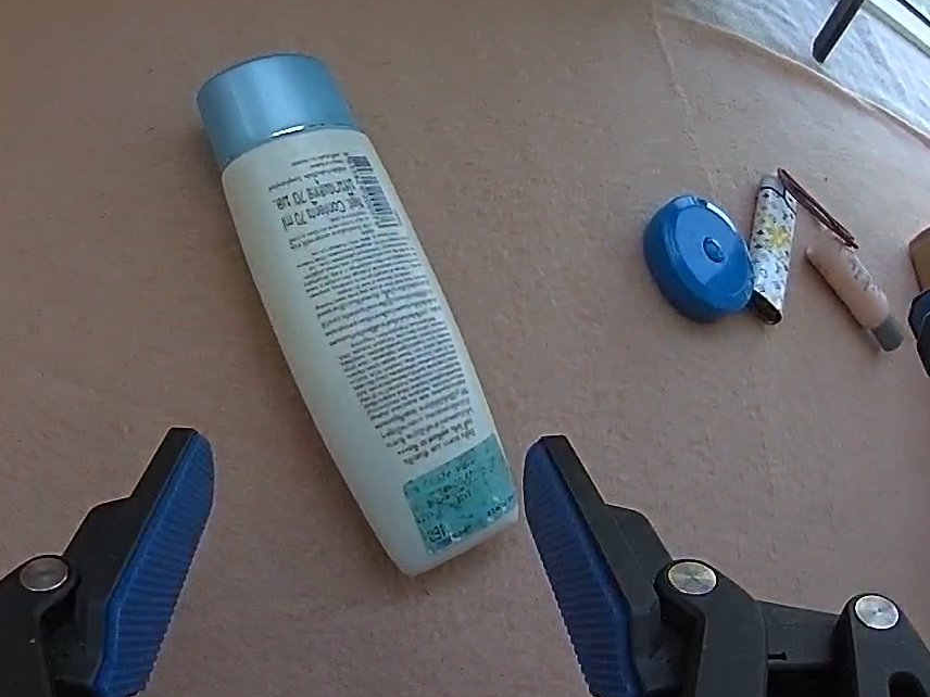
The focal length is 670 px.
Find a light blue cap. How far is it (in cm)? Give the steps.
Position in the image: (265, 97)
Edge pixels: (203, 125), (336, 83)
Size in pixels = sqrt((336 - 203)^2 + (125 - 83)^2) = 139 px
Real size: about 4.0 cm
Distance = focal length * real size / size in pixels = 670 * 4.0 / 139 = 19.3 cm
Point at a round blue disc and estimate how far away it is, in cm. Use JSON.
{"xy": [693, 249], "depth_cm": 22.7}
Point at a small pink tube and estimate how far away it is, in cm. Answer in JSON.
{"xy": [844, 274], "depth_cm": 25.8}
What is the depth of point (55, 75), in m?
0.193
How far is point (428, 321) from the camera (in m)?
0.167
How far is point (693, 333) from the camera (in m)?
0.227
